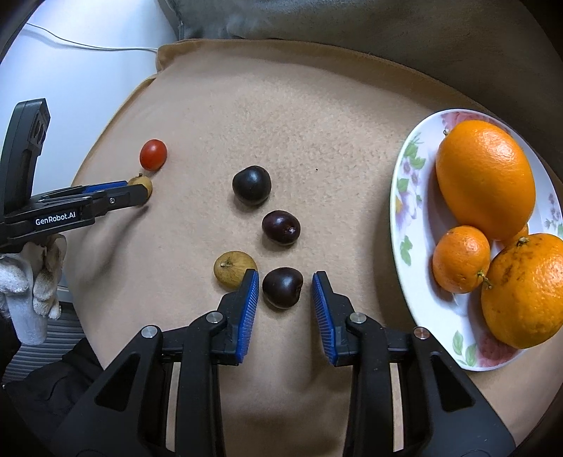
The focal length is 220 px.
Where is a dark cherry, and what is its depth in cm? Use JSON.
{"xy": [280, 226], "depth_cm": 12.7}
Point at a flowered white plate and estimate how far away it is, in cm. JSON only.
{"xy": [421, 216], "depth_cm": 10.9}
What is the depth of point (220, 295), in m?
0.141
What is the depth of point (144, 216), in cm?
18.1
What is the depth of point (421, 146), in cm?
11.1
